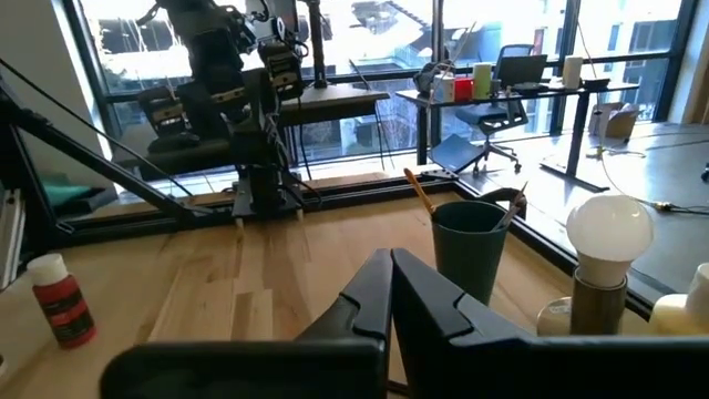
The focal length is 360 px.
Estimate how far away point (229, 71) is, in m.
0.420
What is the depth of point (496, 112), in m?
3.268
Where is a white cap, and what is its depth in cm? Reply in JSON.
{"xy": [45, 267], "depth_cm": 34.6}
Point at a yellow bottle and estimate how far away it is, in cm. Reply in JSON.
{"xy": [680, 310], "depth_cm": 18.1}
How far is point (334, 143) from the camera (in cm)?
387.2
